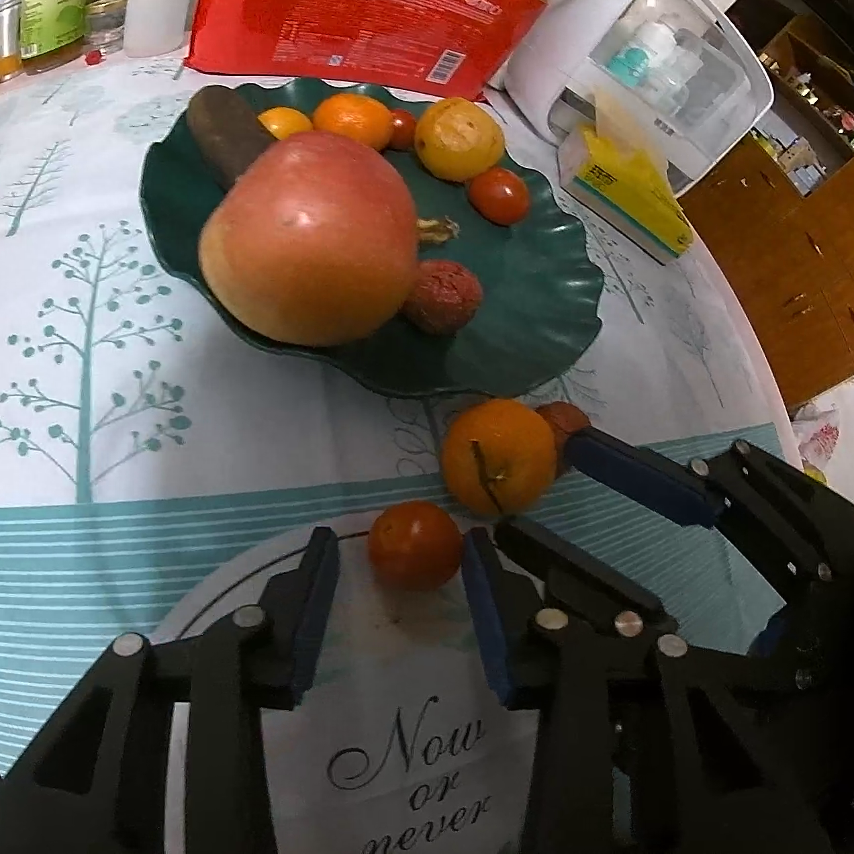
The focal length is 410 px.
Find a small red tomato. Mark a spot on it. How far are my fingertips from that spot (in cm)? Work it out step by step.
Where the fingertips would meet: at (392, 544), depth ≈ 13.1 cm
Small red tomato: at (415, 544), depth ≈ 11.3 cm
Ahead = object depth − fingertip depth = 11.3 − 13.1 = -1.8 cm
Right of the fingertips ≈ 0.7 cm
Down from the fingertips ≈ -0.5 cm
Total distance = √(ahead² + right² + down²) = √((-1.8)² + 0.7² + (-0.5)²) = 2.0 cm
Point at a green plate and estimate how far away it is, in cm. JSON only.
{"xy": [538, 316], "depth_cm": 18.7}
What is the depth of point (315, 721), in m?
0.106
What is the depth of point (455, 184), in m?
0.220
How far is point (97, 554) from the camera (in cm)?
10.1
